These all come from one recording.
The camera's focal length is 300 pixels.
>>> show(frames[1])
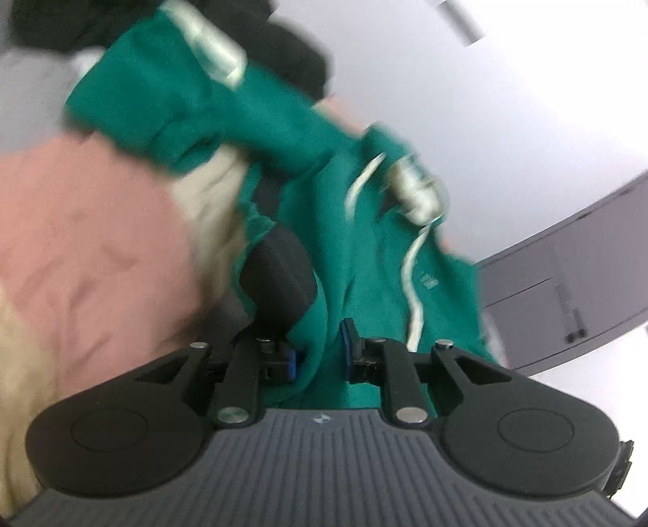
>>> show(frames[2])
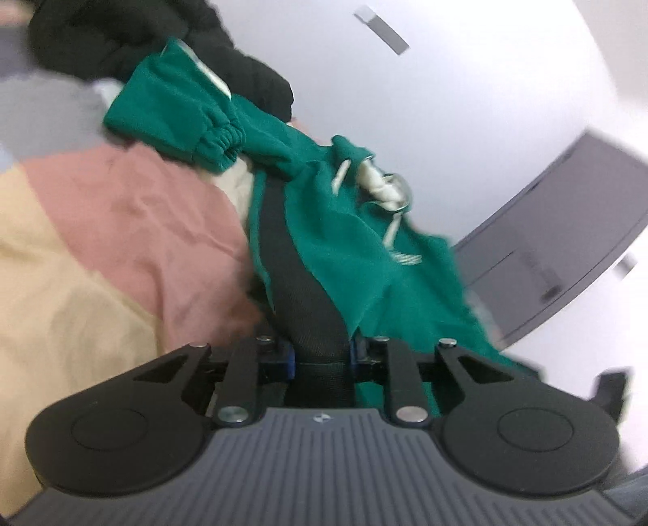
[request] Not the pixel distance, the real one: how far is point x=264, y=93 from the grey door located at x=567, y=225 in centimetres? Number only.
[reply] 158.9
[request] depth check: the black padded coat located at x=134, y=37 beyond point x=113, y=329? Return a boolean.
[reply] True
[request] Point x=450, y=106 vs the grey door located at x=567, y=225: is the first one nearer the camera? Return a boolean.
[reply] False
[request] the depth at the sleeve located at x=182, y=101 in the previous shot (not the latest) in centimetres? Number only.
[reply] 22.6
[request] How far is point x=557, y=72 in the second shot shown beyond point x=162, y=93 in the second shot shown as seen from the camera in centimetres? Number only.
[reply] 103.3
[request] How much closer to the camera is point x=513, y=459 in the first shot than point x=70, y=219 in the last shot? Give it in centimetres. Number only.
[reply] 10.7
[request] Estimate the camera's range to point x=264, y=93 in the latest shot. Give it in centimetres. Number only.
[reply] 56.0
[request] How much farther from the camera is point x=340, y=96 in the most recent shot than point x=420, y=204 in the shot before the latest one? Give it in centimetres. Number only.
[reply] 92.6
